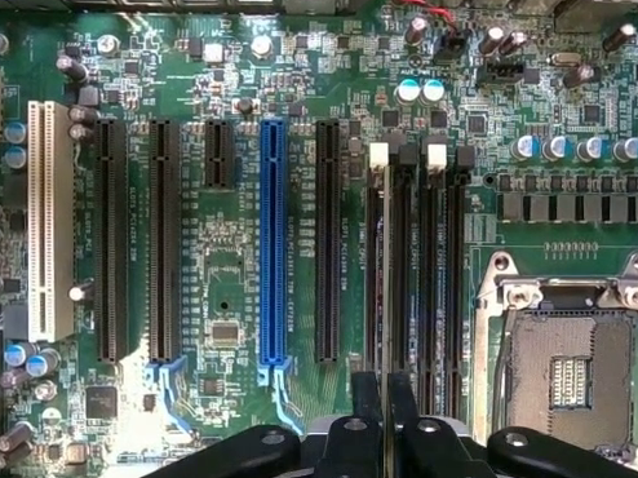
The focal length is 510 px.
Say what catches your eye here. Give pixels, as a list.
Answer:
- ram (384, 437)

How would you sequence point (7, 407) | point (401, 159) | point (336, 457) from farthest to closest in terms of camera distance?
point (7, 407) > point (401, 159) > point (336, 457)

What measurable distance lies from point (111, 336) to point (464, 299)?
5.23 inches

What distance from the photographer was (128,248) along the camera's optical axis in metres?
0.198

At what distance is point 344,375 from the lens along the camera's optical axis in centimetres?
19.8

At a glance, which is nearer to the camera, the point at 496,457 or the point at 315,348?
the point at 496,457

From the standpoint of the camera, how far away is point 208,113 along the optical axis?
0.645 ft

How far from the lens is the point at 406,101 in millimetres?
189

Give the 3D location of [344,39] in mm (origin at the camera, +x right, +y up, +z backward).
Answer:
(10, 77, -194)

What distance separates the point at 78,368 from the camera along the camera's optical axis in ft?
0.654

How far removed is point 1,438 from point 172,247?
0.300ft

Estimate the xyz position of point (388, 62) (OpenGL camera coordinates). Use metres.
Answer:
(0.027, 0.068, -0.195)

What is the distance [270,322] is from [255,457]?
0.096 metres

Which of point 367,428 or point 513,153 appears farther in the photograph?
point 513,153

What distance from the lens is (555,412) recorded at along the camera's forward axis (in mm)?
194

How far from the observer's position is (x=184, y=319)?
0.199 metres

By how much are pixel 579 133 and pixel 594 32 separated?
0.040m

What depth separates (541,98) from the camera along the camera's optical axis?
0.194m
